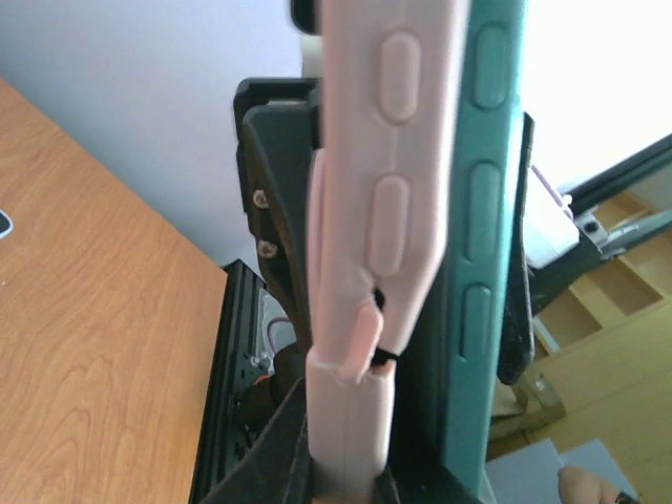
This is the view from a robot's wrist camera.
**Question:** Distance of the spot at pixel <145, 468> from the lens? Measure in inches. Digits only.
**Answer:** 15.4

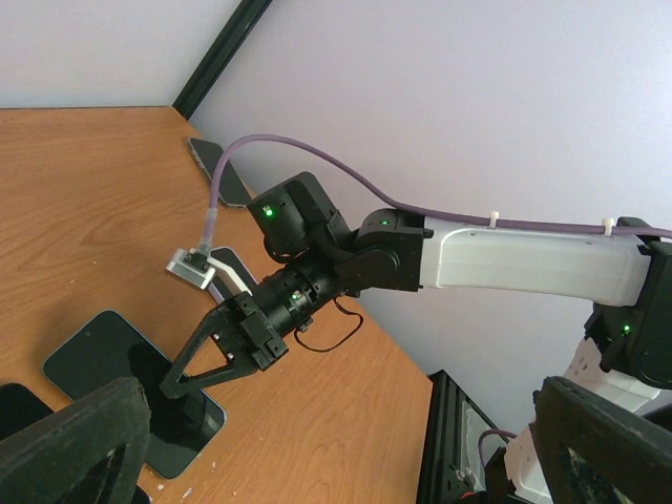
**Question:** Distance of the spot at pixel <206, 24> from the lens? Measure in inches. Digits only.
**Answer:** 25.8

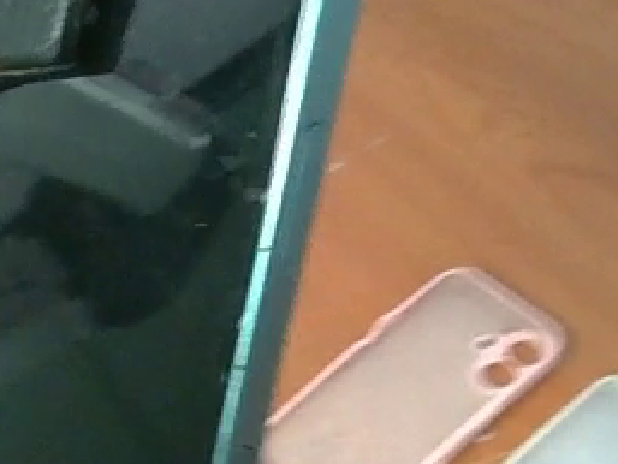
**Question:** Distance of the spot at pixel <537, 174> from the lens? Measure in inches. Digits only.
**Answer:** 21.2

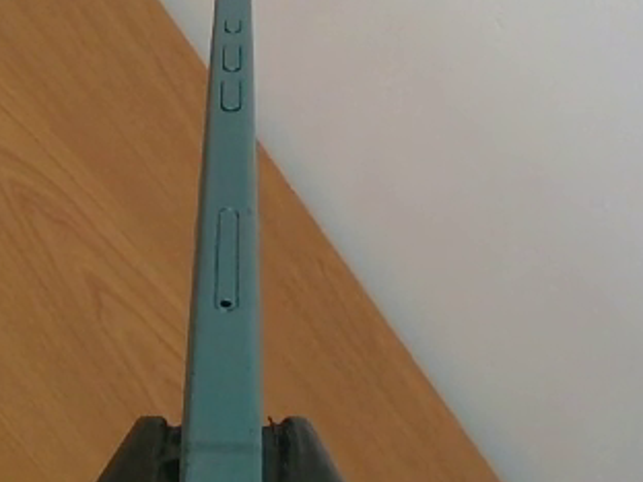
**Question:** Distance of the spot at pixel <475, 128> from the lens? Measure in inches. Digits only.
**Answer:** 20.6

